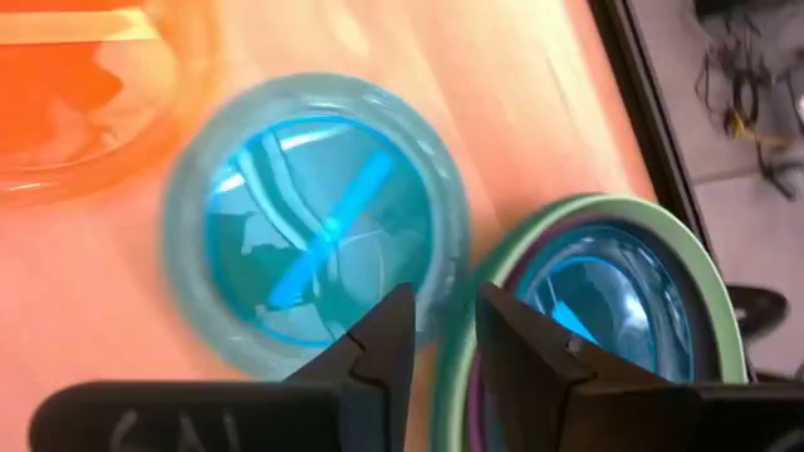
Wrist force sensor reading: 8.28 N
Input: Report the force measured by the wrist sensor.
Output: The wrist sensor measured a force of 8.28 N.
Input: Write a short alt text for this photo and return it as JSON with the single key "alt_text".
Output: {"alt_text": "A robot gripper over an orange-toned surface with colourful round dishes, some of them nested together."}
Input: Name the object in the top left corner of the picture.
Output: A translucent orange dish
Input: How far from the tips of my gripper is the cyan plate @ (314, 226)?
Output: 4.7 inches
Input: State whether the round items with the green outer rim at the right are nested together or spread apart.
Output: They are nested together, one inside another.
